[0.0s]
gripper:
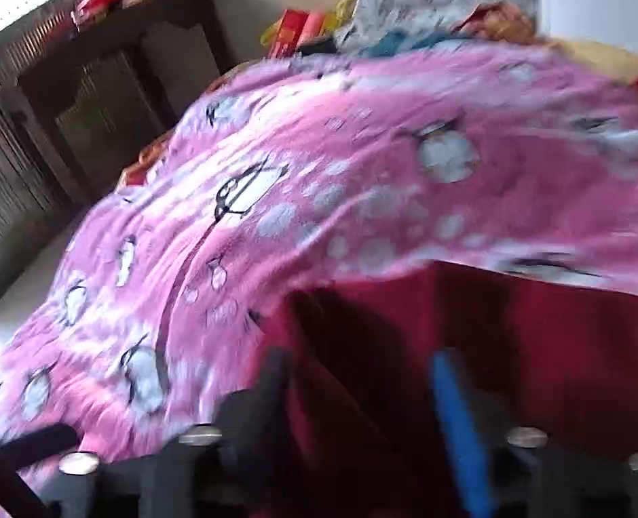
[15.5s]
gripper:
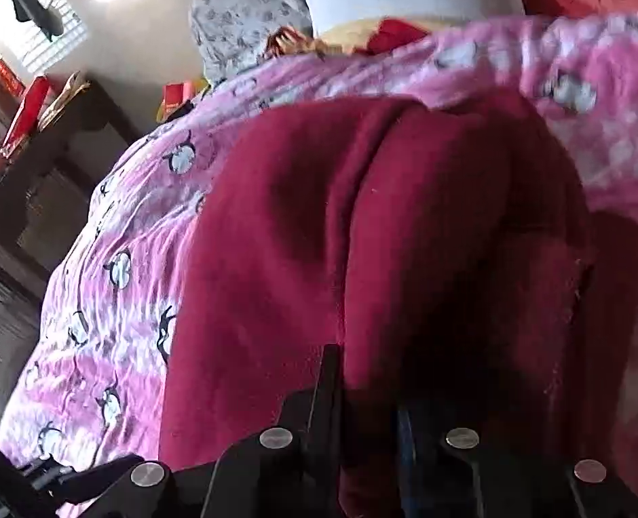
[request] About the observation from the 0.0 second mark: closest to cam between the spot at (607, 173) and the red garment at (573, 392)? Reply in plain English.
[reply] It looks like the red garment at (573, 392) is nearer.
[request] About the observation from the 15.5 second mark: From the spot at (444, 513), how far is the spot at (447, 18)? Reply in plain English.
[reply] Looks like 611 mm.
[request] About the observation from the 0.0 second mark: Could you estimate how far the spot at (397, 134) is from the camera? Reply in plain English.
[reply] 236 mm from the camera.
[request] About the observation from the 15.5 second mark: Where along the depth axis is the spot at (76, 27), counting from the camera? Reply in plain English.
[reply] Maybe 1380 mm.
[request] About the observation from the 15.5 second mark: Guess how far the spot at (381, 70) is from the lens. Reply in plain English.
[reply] Roughly 372 mm from the viewpoint.
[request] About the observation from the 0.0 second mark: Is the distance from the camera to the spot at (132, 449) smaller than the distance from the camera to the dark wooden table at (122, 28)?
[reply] Yes
